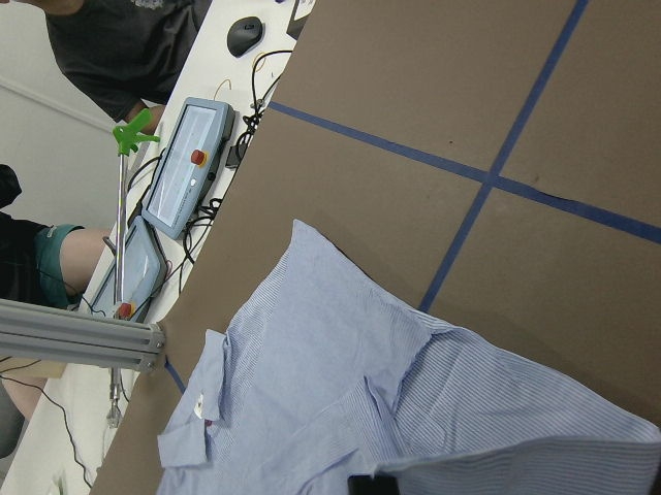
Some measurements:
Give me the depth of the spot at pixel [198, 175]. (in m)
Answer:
Looks like 0.955 m.
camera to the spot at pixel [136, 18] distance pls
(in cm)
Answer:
About 140.2 cm from the camera.
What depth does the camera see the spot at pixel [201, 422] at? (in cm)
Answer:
Around 58.5 cm.
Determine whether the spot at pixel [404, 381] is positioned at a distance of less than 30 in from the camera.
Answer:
yes
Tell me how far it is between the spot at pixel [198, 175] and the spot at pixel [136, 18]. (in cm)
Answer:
76.0 cm or so.
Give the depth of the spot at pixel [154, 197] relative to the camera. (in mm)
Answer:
Roughly 1091 mm from the viewpoint.
